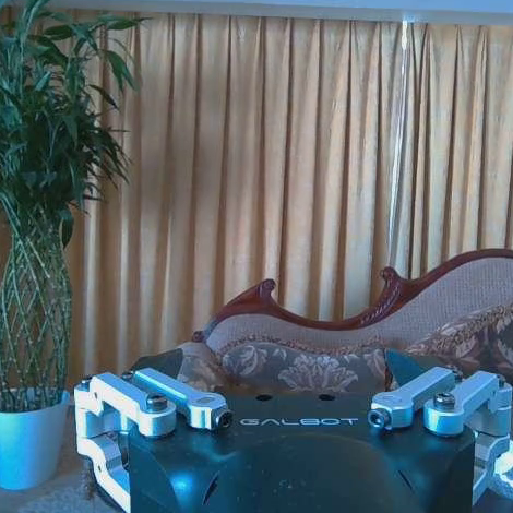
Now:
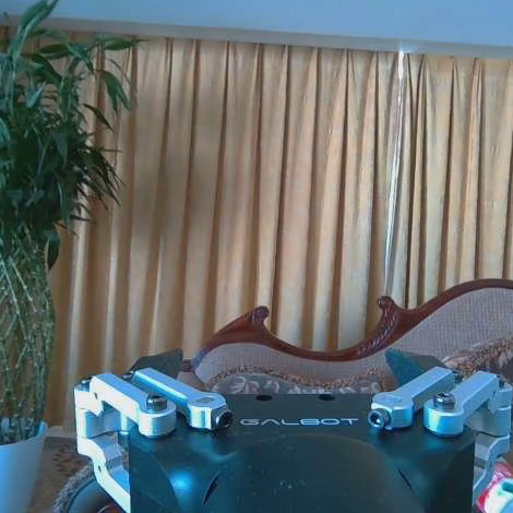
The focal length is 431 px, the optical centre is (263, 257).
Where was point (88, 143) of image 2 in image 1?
[96, 124]
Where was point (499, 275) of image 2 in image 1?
[501, 244]
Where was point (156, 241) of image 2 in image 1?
[165, 218]
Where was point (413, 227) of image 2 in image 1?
[416, 199]
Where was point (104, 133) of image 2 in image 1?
[111, 113]
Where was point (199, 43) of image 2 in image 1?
[201, 18]
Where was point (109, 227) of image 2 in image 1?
[119, 205]
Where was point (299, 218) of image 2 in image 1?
[304, 193]
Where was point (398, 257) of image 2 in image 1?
[402, 228]
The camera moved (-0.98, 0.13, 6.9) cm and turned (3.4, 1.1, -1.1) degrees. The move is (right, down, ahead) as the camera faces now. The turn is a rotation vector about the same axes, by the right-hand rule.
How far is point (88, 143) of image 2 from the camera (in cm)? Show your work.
In image 1: (96, 124)
Lens distortion: small
With the camera's turn undone = (96, 124) rotated by (-3.4, -1.1, 1.1) degrees = (92, 147)
Disparity in x = 92 - 88 = 4 px, too small to triangulate
Depth ≈ 239.1 cm
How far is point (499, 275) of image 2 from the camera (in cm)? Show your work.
In image 1: (501, 244)
Lens distortion: small
With the camera's turn undone = (501, 244) rotated by (-3.4, -1.1, 1.1) degrees = (490, 274)
Disparity in x = 490 - 499 = -9 px, too small to triangulate
Depth ≈ 249.5 cm
